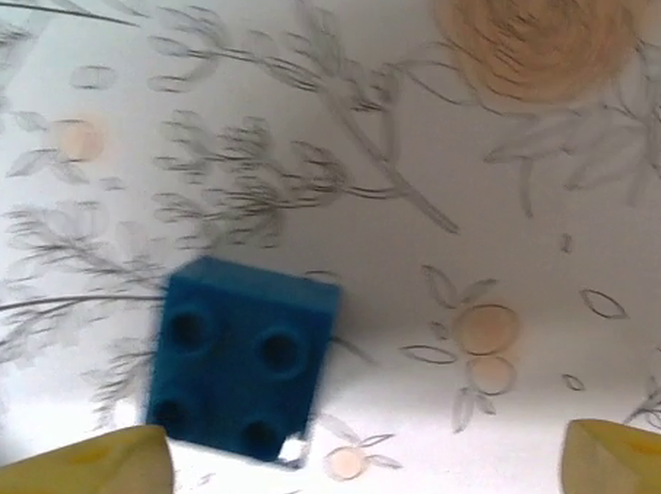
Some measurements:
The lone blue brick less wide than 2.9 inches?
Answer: Yes.
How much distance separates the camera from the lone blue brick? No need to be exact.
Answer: 4 inches.
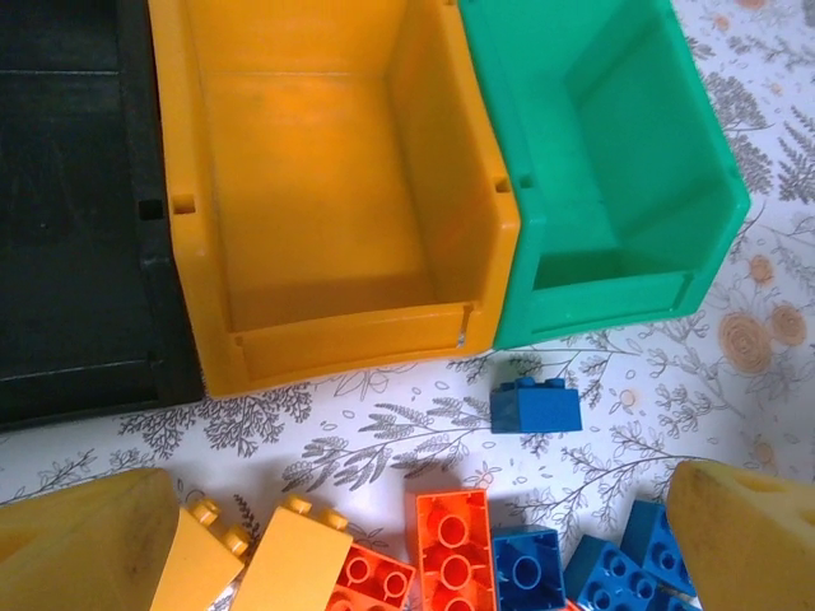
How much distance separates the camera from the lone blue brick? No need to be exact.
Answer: 9 inches.
